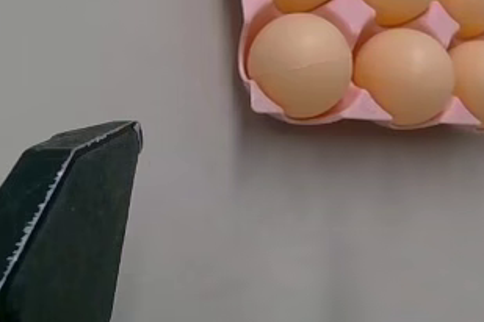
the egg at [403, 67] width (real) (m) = 0.04
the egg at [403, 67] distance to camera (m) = 0.23
